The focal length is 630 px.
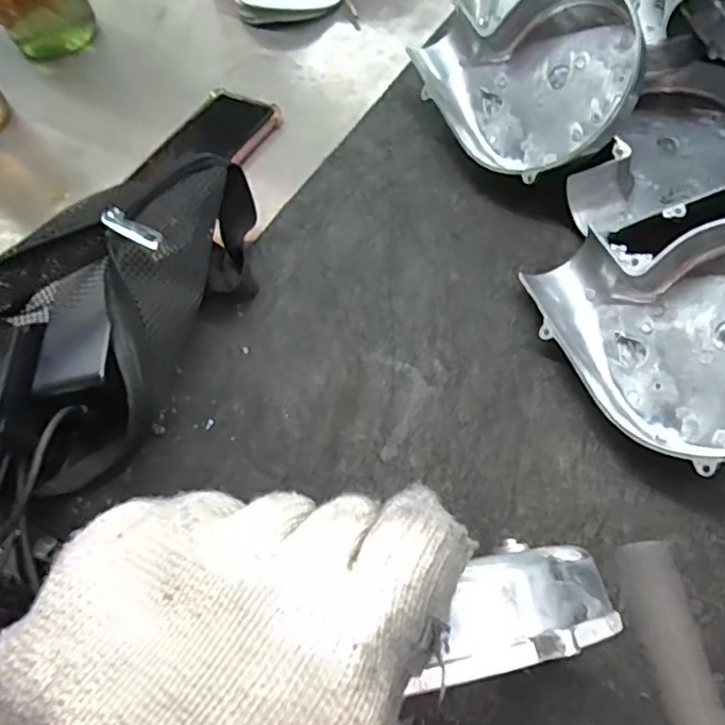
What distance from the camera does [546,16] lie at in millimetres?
479

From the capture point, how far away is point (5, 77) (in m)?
0.65

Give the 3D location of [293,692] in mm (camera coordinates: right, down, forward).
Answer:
(-13, 68, 131)

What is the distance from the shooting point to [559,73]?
476 millimetres

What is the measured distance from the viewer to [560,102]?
1.560 ft

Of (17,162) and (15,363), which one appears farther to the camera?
(17,162)

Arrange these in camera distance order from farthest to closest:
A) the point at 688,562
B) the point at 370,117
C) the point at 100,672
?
1. the point at 370,117
2. the point at 688,562
3. the point at 100,672

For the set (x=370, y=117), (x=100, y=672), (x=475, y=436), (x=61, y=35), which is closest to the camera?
(x=100, y=672)

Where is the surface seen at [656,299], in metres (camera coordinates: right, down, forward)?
(0.196, -0.042, 0.396)

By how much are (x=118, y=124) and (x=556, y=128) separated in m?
0.44

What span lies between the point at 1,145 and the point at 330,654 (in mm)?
662

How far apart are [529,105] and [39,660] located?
19.30 inches

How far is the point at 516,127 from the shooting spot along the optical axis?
1.642ft

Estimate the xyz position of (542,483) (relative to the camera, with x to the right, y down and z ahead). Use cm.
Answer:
(11.2, 7.4, 37.5)

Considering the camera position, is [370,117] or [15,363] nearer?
[15,363]

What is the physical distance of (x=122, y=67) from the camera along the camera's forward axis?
69.4 cm

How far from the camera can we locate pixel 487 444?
1.294 ft

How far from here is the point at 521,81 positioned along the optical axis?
500 millimetres

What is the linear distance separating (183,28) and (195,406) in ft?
1.67

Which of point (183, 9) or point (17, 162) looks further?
point (183, 9)

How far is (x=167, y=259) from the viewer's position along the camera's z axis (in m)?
0.43

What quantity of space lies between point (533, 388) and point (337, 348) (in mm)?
140

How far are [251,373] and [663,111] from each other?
16.03 inches
